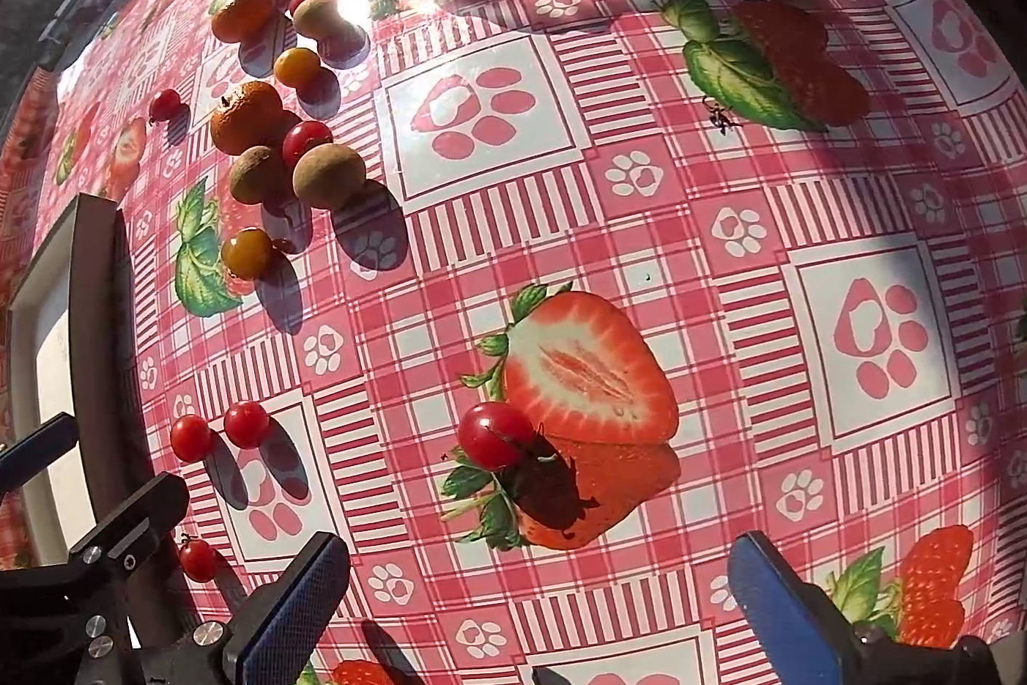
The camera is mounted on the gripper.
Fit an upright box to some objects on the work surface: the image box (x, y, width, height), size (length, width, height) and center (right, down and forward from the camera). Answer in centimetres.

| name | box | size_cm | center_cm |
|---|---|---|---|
| brown kiwi fruit | [292, 144, 74, 66] | [2.5, 2.2, 2.5] | [-6.7, -6.2, 15.4] |
| red cherry tomato | [223, 401, 48, 48] | [1.7, 1.6, 1.7] | [-10.6, 2.9, 15.8] |

